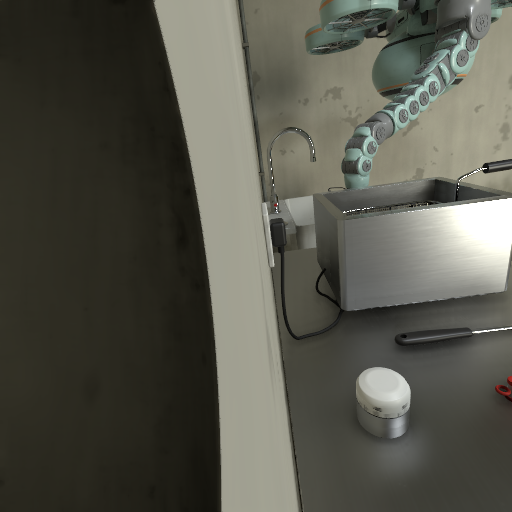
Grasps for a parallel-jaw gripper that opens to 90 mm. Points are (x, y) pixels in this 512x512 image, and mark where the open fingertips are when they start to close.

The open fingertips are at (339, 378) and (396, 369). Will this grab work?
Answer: No

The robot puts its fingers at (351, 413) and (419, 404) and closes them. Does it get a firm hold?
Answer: Yes

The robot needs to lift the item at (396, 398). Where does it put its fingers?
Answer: [[347, 396], [420, 408]]

